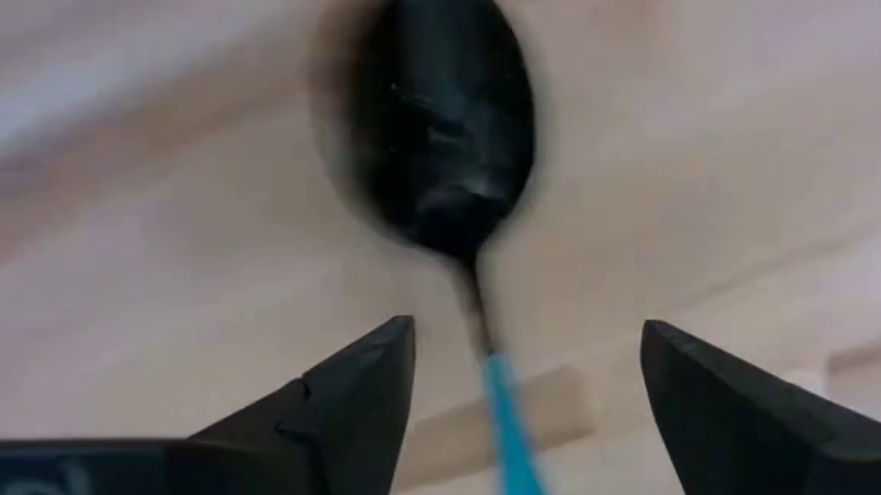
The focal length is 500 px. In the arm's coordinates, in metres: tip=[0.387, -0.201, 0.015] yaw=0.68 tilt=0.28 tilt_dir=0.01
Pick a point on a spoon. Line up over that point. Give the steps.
Spoon: at (442, 107)
Spot straight below the gripper: (520, 310)
Gap right in the image: about -0.018 m
Gap up in the image: about 0.051 m
Image right, in the arm's axes = (cos(yaw), sin(yaw)) = (cos(0.68), sin(0.68)) = (0.778, 0.629)
Image up, in the arm's axes = (-sin(yaw), cos(yaw)) = (-0.629, 0.778)
Move = gap right * image right + gap up * image up = -0.018 * (0.778, 0.629) + 0.051 * (-0.629, 0.778) = (-0.046, 0.028) m
Goal = tip + move = (0.387, -0.201) + (-0.046, 0.028) = (0.341, -0.173) m
Length of the move = sqrt((-0.046)^2 + 0.028^2) = 0.054 m
Lined up already (within 0.02 m)? 0.054 >= 0.02, so no
